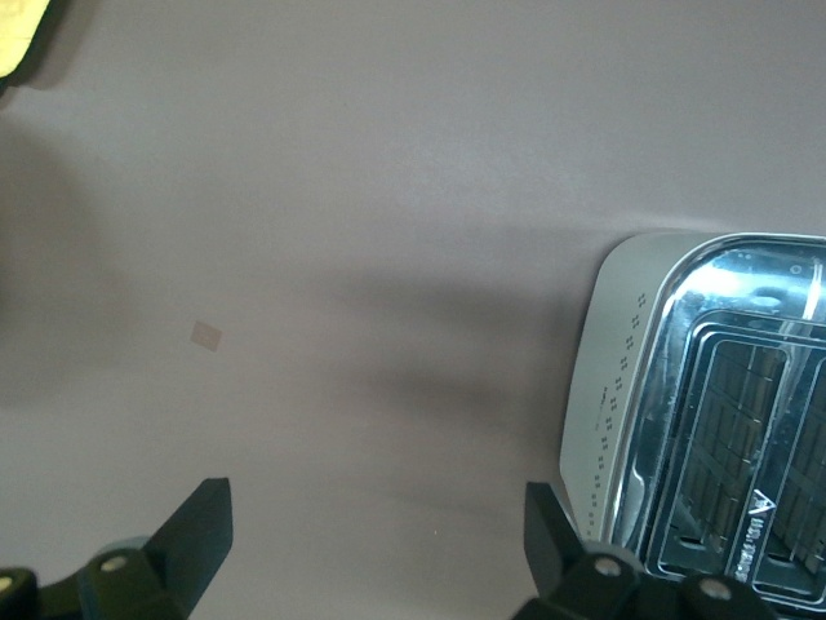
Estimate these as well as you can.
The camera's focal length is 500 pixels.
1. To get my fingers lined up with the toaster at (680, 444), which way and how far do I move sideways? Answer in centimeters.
15.7 centimeters right
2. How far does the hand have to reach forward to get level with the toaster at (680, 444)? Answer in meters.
0.105 meters
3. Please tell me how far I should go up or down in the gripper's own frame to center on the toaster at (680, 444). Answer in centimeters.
2.6 centimeters down
